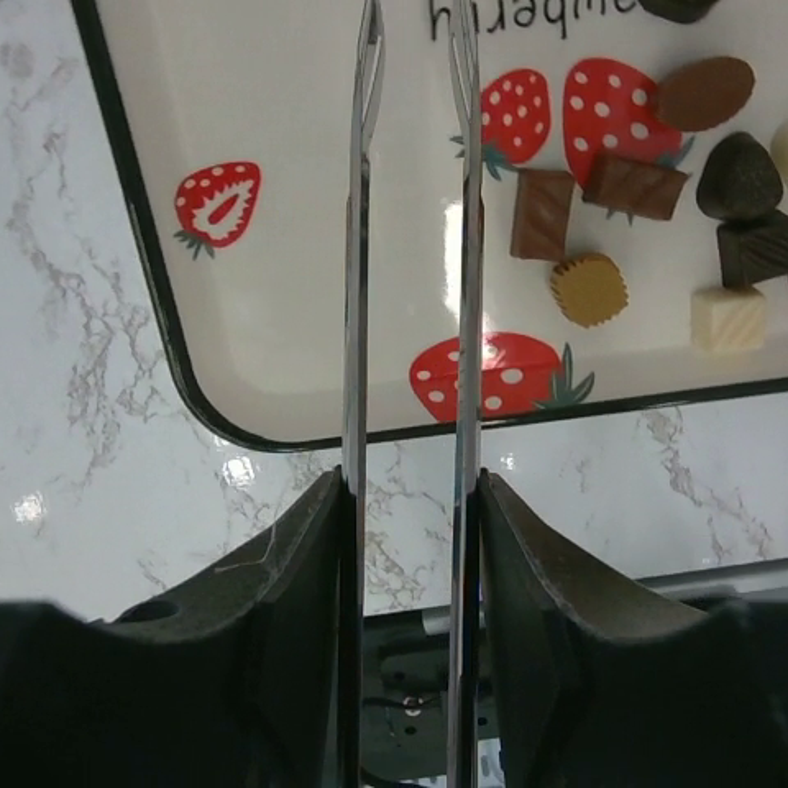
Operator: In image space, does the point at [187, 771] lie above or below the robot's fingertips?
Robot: The point at [187, 771] appears below the robot's fingertips in the image.
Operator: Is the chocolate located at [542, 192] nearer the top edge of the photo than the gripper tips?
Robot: Yep.
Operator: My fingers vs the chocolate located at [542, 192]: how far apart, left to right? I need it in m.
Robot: Estimate: 0.052 m to the right.
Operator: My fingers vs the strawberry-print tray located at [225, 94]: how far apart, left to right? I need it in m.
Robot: Estimate: 0.071 m to the left.
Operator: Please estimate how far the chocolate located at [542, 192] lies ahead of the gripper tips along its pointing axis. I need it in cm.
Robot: Approximately 14.2 cm.
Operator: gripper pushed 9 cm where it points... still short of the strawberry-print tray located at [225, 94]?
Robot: Yep.
